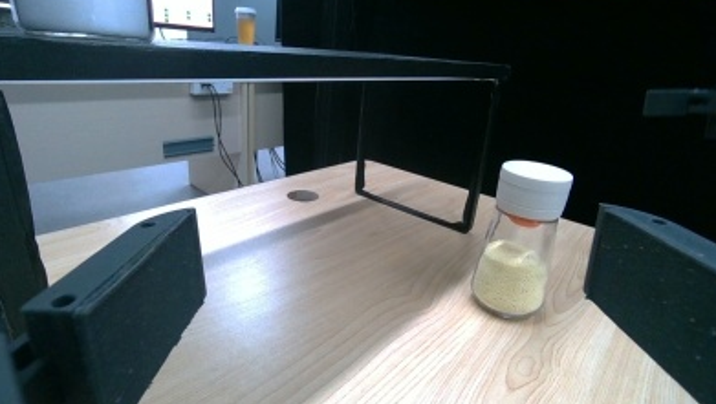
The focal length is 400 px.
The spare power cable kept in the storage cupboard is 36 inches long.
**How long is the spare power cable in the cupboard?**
36 inches

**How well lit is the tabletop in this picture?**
The tabletop is brightly lit, with a shadow falling across part of it.

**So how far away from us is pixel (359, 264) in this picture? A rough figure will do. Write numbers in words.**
fifty-two centimetres

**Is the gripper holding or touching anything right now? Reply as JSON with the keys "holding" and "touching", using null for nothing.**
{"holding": null, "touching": null}

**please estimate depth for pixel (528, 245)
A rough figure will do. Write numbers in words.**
forty-one centimetres

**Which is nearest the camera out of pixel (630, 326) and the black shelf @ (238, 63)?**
pixel (630, 326)

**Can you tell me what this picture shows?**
A pair of dark gripper jaws is open over a light wood-grain table with a white-capped jar of pale yellow granules and a black raised shelf, with part of a room behind.

